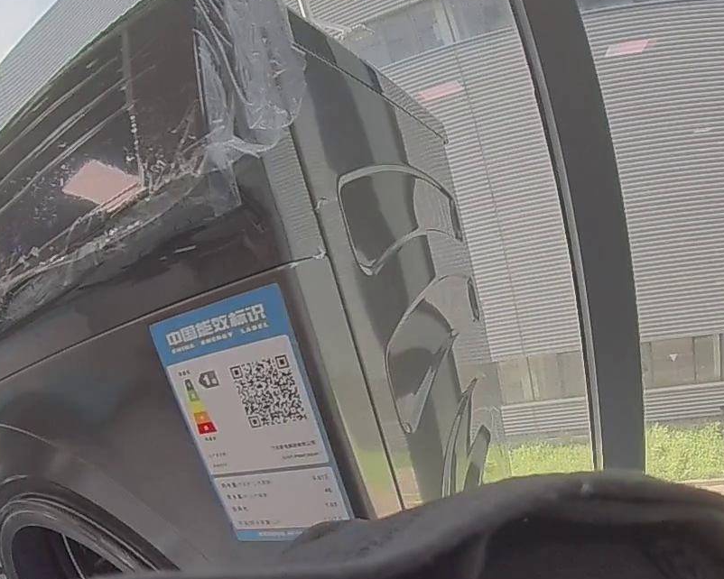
Find the depth of pixel (194, 161). (Unit: cm) Digits only.
15.4
what depth is pixel (705, 475) at
(Unit: cm) Digits only.
64.2
How far off is pixel (194, 161) from pixel (589, 62)? (Unit: cm) Digits only.
56.0
What depth would a depth sensor at the camera report for pixel (483, 267)? (Unit: cm) Digits only.
72.6
Along the viewing direction, how far away is pixel (677, 121)? (Unit: cm) Digits only.
58.9
Say the depth of pixel (284, 84). (Unit: cm) Digits only.
17.8
